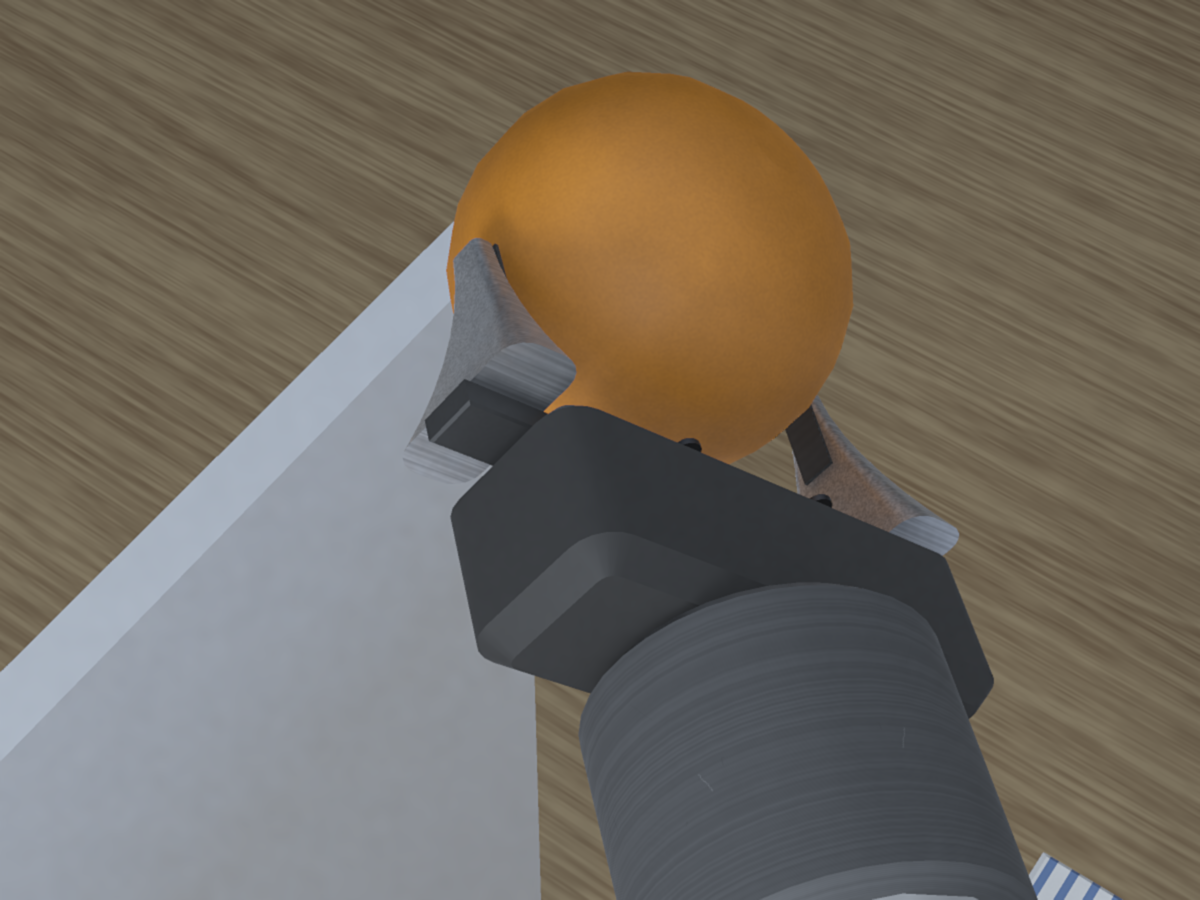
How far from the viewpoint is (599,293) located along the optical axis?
39.2 cm

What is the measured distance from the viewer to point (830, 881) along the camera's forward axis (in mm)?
308

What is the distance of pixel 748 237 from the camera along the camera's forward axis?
0.395 meters

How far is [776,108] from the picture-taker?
6.028 ft

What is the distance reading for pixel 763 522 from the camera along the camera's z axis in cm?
36.8

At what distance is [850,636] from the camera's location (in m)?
0.338

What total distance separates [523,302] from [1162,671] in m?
1.200

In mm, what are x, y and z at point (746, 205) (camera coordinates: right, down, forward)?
(28, -46, 396)

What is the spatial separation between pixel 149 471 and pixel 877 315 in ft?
1.930

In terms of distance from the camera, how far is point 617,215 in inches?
15.40

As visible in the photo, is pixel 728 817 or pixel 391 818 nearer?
pixel 728 817

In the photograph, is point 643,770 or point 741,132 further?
point 741,132

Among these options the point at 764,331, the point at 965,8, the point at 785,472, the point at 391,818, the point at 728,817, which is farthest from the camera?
the point at 965,8

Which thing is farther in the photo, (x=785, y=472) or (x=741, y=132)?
(x=785, y=472)

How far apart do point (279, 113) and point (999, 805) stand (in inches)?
61.75

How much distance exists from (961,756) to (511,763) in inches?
25.75

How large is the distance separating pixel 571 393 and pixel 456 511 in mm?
47

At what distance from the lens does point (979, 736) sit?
1.476 meters

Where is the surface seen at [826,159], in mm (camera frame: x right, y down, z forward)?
(194, -248, 1802)

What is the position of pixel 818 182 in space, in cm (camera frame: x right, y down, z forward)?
(4.4, -5.3, 42.1)

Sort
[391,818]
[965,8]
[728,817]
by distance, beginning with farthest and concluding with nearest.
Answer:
[965,8], [391,818], [728,817]

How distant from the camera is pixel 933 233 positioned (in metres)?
1.753

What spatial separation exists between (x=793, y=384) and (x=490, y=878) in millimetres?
669
